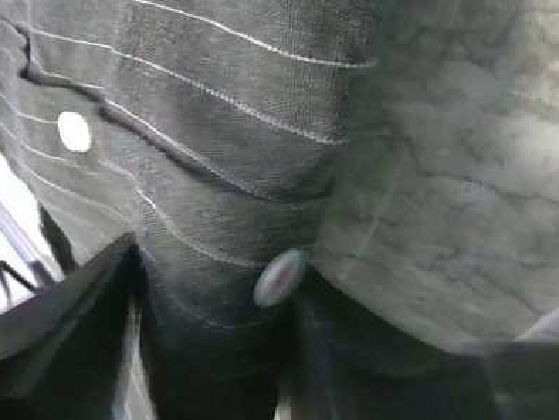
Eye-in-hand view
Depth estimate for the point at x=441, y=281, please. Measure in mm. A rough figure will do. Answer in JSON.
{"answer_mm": 136}

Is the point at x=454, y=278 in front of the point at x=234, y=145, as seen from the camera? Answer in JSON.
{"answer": false}

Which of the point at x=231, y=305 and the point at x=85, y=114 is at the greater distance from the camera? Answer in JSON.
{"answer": "point at x=85, y=114"}

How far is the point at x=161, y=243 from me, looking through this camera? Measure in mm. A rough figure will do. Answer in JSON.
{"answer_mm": 118}

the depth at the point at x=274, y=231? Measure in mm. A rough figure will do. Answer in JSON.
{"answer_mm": 110}

